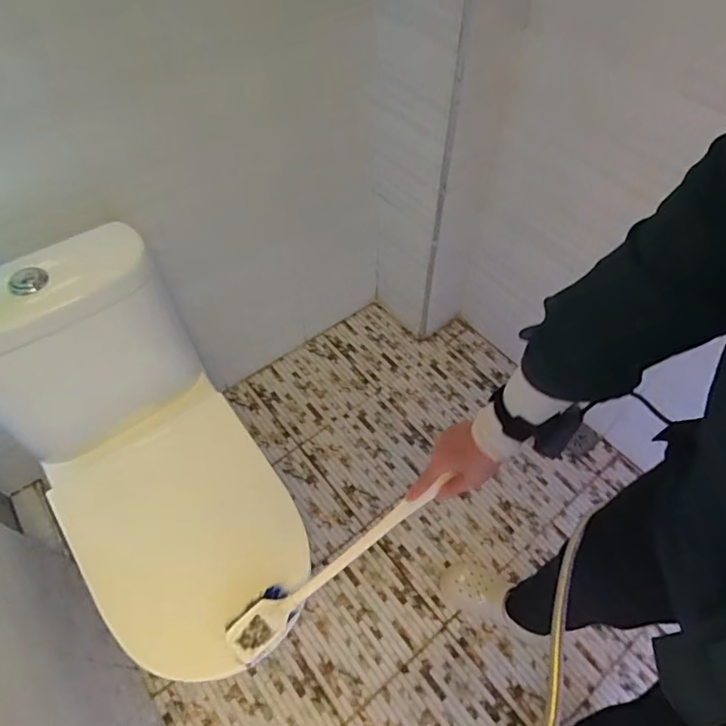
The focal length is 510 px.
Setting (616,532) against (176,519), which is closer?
(616,532)

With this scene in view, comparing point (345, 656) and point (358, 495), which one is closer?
point (345, 656)

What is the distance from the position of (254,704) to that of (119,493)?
55.6 cm

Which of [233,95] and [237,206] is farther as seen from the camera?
[237,206]

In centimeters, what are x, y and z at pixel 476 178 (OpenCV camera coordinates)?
(27.6, -44.9, 123.1)

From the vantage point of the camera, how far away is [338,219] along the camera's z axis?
51.53 inches

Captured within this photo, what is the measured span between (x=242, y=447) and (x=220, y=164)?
23.19 inches

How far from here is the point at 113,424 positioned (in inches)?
37.00

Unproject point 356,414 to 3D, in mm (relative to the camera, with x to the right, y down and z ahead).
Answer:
(-19, 150, 1469)

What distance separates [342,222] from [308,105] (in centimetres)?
31.4

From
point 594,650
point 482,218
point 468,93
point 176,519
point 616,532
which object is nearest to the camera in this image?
point 616,532

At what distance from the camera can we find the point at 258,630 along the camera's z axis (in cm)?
75.0

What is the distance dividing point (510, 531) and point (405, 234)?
823 mm

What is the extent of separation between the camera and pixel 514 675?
1.100 meters

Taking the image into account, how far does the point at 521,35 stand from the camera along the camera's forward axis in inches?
39.78

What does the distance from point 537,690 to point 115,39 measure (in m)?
1.401

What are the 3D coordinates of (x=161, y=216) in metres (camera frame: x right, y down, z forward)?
(-0.427, -0.311, 1.071)

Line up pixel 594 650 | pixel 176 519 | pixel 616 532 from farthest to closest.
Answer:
pixel 594 650 → pixel 176 519 → pixel 616 532

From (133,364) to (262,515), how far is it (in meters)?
0.378

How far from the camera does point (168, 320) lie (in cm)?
91.7

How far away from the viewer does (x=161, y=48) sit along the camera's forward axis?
0.726 m

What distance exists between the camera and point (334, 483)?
1.360 metres

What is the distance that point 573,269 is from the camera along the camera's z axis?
1.557 meters
